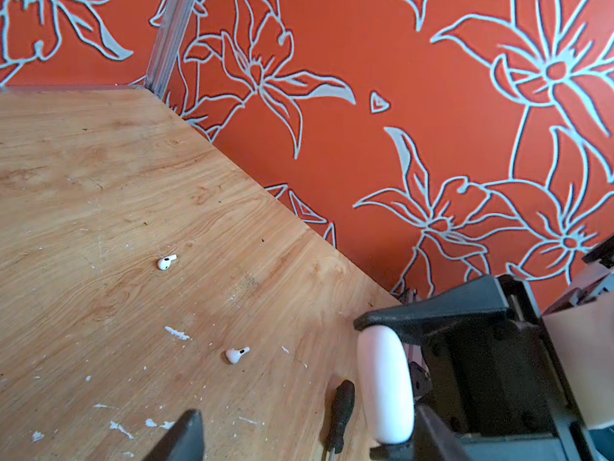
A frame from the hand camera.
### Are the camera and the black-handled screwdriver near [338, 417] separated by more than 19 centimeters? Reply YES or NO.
YES

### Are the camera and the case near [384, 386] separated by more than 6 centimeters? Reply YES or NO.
YES

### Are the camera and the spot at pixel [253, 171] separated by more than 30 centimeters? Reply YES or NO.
YES

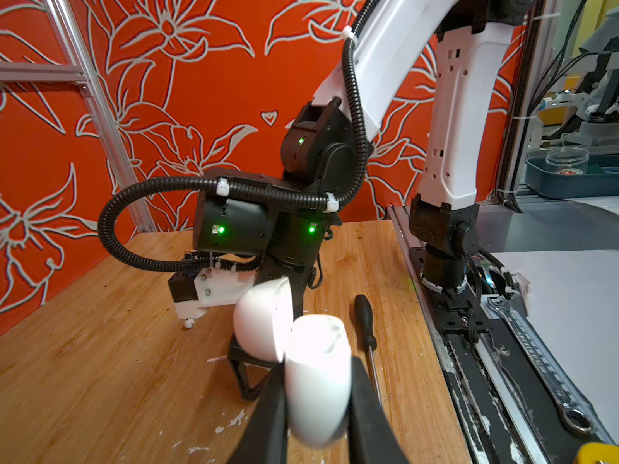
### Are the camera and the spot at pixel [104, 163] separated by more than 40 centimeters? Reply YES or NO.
YES

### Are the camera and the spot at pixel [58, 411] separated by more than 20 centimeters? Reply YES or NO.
YES

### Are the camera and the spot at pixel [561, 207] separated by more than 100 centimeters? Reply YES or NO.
NO

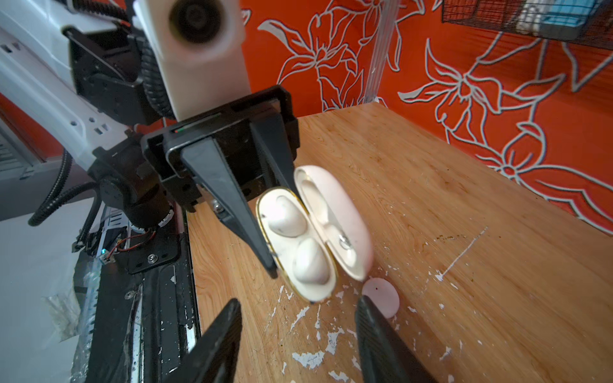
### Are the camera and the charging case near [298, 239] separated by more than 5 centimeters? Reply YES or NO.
YES

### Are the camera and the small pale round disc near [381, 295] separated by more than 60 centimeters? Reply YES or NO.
NO

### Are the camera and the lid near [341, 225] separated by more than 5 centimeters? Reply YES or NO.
YES

